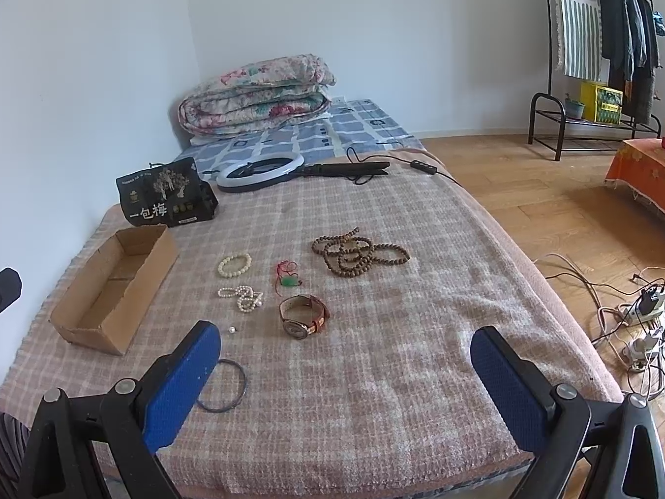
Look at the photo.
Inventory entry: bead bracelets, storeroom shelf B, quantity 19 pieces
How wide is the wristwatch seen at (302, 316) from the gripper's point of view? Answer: 6.0 centimeters
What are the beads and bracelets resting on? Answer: They are resting on a checked, pinkish-beige blanket.
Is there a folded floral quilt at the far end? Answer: Yes, a folded floral quilt is at the far end.
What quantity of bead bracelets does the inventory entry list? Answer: The entry lists 19 pieces.
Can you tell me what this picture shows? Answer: I see a bedroom where jewelry, an open cardboard box, a black bag and a ring light are spread out on a bed, with a clothes rack in the background.
